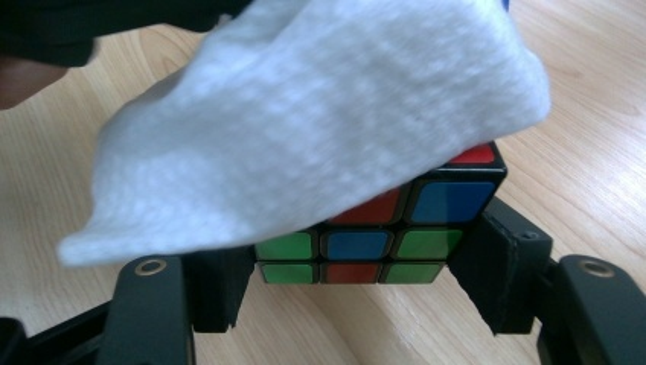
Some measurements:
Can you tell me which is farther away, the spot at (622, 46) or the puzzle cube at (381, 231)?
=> The spot at (622, 46), by depth.
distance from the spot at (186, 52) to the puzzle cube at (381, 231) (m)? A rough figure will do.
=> Just about 0.20 m.
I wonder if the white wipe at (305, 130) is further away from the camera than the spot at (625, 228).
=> No
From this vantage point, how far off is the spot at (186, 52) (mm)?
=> I'd estimate 217 mm.
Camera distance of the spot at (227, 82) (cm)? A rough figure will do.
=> Around 7 cm.
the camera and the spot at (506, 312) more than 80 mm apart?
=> No
